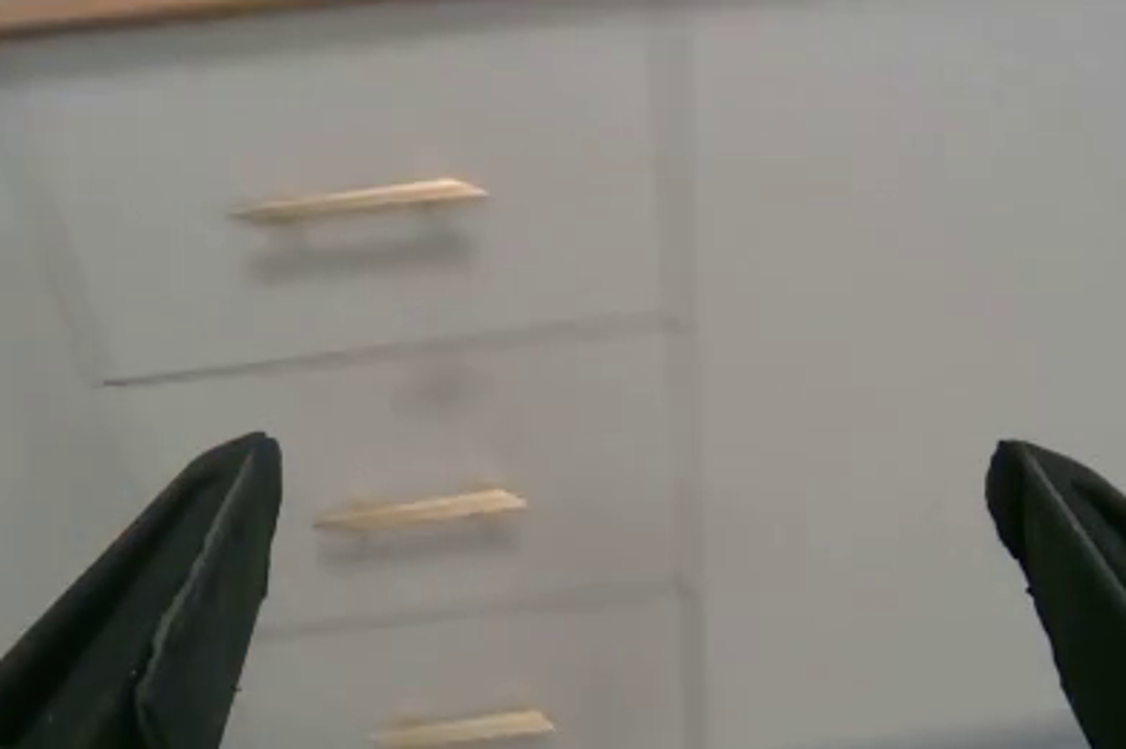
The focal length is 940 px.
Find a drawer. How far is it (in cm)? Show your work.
Pixel: (203, 119)
Edge pixels: (59, 212), (651, 146)
Size in pixels = √((651 - 59)² + (212 - 146)²) = 596 px
True size ≈ 38.4 cm
Distance from the camera = focal length · true size / size in pixels = 940 · 38.4 / 596 = 60.6 cm
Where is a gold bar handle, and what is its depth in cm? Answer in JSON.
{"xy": [514, 724], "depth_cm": 85.7}
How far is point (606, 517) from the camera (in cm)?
75.5
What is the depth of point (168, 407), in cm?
67.3
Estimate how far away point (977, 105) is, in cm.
62.0
